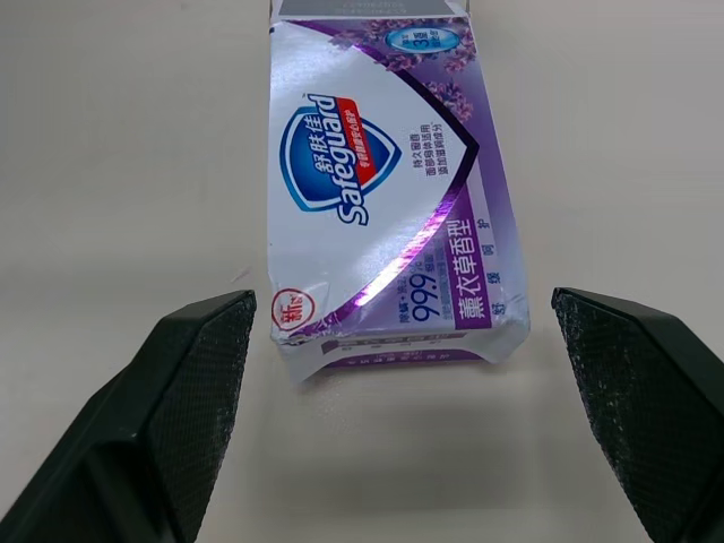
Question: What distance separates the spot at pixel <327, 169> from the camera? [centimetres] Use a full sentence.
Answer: Seen from the camera, the spot at pixel <327, 169> lies at a depth of 11.1 centimetres.

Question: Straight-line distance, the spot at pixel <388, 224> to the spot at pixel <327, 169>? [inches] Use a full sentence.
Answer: A straight line from the spot at pixel <388, 224> to the spot at pixel <327, 169> would be 0.9 inches long.

